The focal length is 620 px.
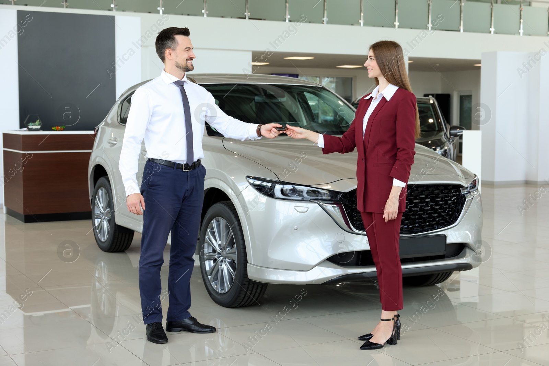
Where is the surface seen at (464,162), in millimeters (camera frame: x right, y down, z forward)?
(3219, -350, 10477)

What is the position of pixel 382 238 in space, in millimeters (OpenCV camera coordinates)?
(577, 297, 3299)

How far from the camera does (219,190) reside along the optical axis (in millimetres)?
4074

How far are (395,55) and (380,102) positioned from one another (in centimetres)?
25

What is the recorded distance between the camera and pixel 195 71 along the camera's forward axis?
14570mm

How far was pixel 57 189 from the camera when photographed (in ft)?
25.8

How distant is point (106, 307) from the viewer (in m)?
4.11

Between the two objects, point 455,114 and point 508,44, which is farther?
point 455,114

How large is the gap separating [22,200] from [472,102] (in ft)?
65.1

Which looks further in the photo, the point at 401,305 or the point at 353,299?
the point at 353,299

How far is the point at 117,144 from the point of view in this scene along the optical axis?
5.41 meters

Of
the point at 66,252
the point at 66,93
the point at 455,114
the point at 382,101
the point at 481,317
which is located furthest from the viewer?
the point at 455,114

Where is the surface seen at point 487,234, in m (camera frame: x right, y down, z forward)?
(2.41, 0.58, 6.98)

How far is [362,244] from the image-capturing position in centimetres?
356

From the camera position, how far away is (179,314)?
3609 millimetres

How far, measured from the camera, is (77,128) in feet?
29.8

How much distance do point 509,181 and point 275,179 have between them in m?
10.5

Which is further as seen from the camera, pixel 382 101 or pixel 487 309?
pixel 487 309

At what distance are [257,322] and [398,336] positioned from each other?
2.81ft

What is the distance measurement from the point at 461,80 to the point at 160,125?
2229cm

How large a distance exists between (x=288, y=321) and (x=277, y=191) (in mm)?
856

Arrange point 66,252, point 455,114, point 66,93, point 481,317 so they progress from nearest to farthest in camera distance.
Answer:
point 481,317
point 66,252
point 66,93
point 455,114

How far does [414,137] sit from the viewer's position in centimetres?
322
